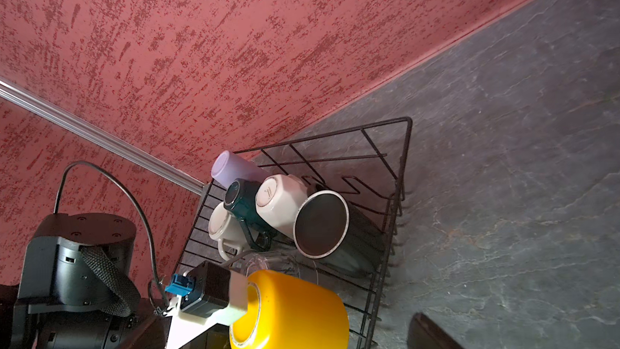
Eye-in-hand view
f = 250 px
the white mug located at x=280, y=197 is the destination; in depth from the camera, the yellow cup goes farther
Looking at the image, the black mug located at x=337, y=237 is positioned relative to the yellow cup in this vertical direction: up.
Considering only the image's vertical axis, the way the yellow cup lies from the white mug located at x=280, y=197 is down.
